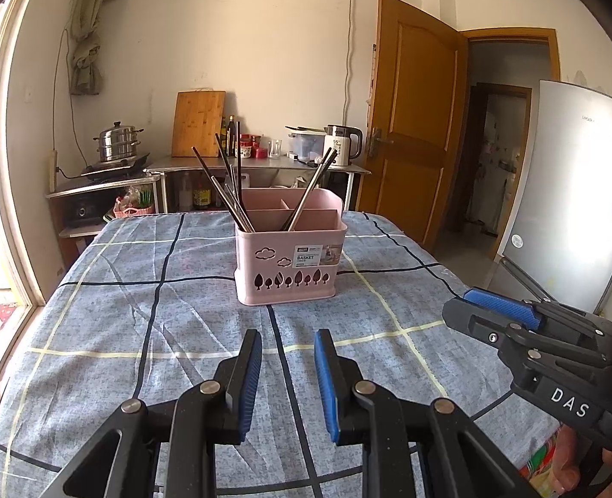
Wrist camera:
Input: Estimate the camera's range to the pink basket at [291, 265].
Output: 35cm
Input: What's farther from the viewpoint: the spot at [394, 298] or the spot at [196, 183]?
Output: the spot at [196, 183]
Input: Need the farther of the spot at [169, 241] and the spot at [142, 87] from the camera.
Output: the spot at [142, 87]
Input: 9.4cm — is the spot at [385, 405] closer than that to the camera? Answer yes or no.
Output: yes
